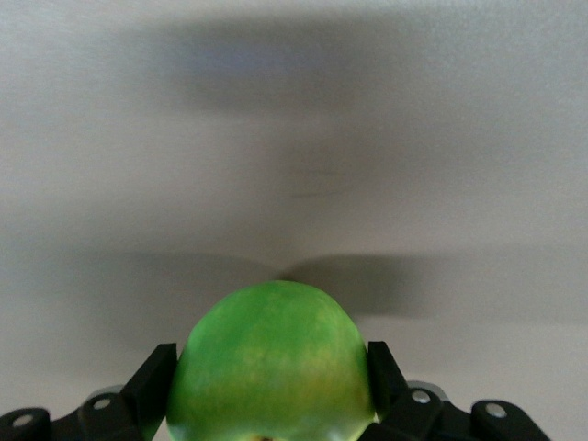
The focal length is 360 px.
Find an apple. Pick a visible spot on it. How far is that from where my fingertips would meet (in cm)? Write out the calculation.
Where the fingertips would meet: at (272, 351), depth ≈ 16.4 cm
Apple: at (272, 369), depth ≈ 11.4 cm
Ahead = object depth - fingertip depth = 11.4 - 16.4 = -5.0 cm
Right of the fingertips ≈ 0.3 cm
Down from the fingertips ≈ -1.2 cm
Distance = sqrt(ahead^2 + right^2 + down^2) = sqrt((-5.0)^2 + 0.3^2 + (-1.2)^2) = 5.2 cm
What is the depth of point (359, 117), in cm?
13.8
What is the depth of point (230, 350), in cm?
11.9
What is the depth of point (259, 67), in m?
0.134
